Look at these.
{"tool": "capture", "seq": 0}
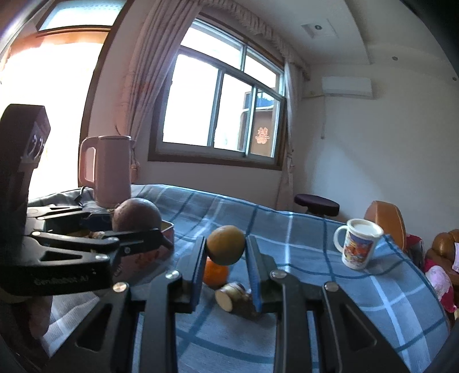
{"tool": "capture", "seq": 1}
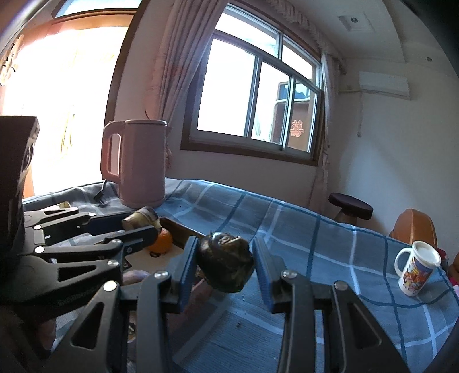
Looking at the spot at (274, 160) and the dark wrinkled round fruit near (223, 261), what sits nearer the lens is the dark wrinkled round fruit near (223, 261).
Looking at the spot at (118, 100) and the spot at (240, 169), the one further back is the spot at (240, 169).
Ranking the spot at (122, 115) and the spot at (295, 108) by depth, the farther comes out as the spot at (295, 108).
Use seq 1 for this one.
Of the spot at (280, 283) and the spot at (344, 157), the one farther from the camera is the spot at (344, 157).
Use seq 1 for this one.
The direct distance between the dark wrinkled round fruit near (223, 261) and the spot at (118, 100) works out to 117 cm.
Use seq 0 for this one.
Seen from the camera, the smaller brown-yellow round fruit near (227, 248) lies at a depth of 11 cm.
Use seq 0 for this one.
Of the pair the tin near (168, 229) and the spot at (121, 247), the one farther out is the tin near (168, 229).
